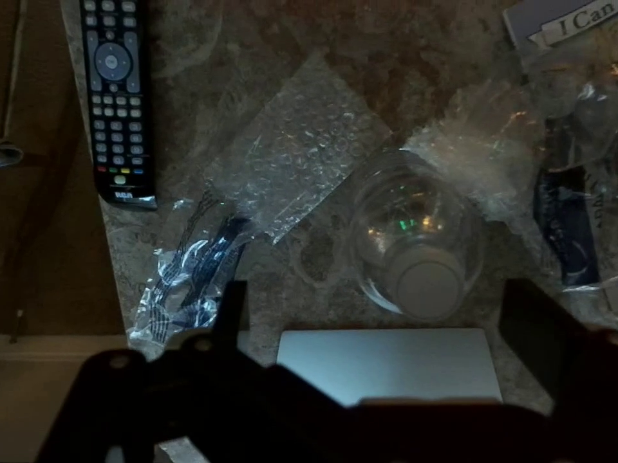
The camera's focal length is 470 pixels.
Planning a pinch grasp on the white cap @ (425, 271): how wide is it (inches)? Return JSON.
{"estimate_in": 1.1}
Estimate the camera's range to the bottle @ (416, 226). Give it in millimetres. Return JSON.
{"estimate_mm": 209}
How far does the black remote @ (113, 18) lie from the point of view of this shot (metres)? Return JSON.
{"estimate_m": 0.332}
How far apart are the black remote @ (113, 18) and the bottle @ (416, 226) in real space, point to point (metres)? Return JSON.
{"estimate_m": 0.264}
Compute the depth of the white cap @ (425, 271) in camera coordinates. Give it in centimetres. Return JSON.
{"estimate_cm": 17.9}
